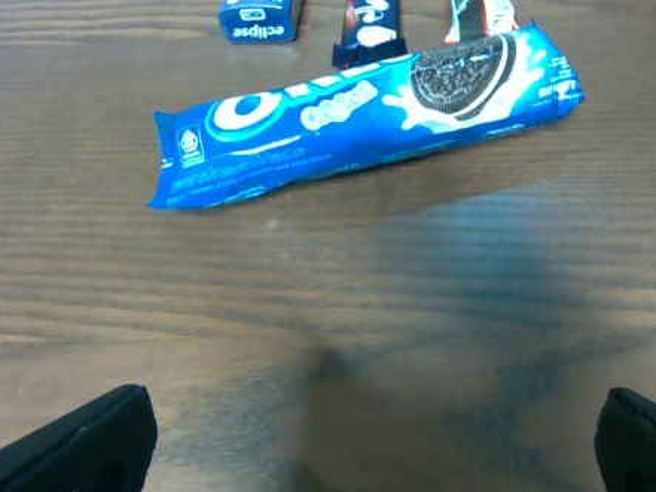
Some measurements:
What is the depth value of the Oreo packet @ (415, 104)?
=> Around 7.6 inches.
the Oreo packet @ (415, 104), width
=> It's about 1.5 inches across.
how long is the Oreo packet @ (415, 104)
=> I'd guess 6.7 inches.
